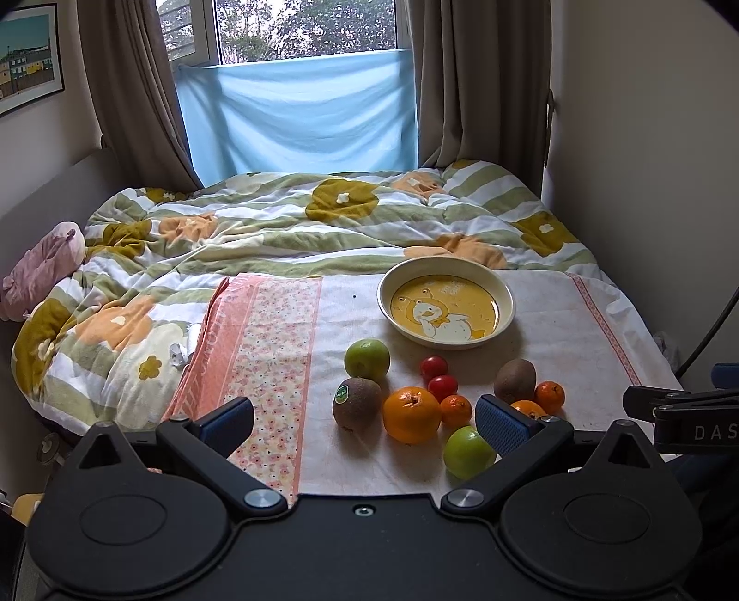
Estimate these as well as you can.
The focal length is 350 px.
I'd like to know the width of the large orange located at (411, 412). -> approx. 61mm
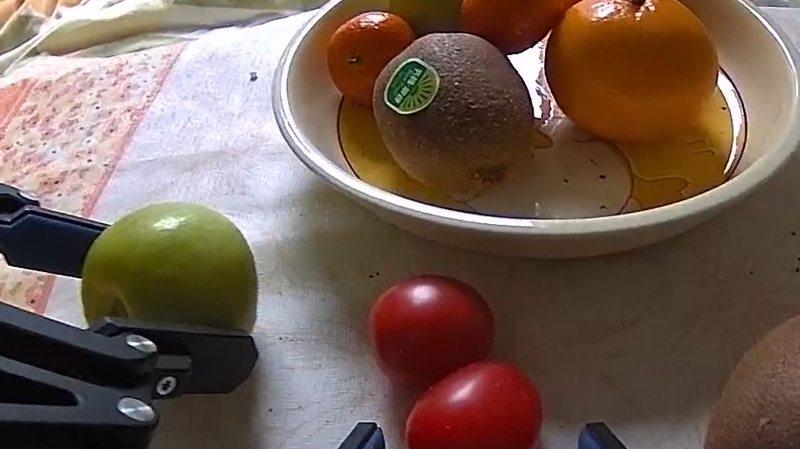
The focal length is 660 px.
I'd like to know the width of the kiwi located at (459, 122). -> approx. 48mm
